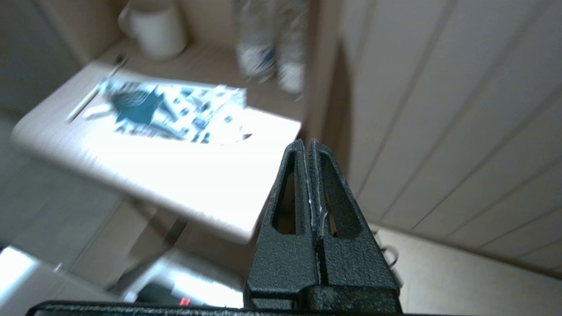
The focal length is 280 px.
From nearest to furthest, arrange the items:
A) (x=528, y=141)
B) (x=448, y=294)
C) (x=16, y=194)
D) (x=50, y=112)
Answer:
(x=50, y=112) < (x=528, y=141) < (x=448, y=294) < (x=16, y=194)

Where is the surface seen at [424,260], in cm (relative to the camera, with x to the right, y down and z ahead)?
(57.4, 42.1, 114.0)

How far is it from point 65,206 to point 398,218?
4.662 ft

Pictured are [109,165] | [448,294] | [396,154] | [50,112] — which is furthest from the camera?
[448,294]

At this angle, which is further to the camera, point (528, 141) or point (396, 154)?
point (396, 154)

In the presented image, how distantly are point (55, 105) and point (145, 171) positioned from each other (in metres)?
0.253

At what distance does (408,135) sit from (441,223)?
0.505 metres

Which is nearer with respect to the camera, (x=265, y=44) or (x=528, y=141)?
(x=265, y=44)

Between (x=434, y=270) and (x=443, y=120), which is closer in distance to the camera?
(x=443, y=120)

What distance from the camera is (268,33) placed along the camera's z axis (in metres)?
0.468

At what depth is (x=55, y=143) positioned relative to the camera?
0.485 meters

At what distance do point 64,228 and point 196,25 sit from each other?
1085 mm

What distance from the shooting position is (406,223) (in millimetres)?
1154

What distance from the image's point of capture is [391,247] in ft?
3.838

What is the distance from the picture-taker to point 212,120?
0.507 m

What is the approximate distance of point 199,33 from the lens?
2.051 ft

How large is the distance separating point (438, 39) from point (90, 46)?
0.691m

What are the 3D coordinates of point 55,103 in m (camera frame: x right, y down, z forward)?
(-0.432, -0.101, 0.534)

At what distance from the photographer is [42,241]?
1138 mm

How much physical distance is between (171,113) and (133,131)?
0.072m

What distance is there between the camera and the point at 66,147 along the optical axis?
0.481 meters

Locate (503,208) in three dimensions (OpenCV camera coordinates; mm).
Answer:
(679, 160, 864)

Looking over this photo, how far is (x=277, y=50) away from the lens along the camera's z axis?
489mm
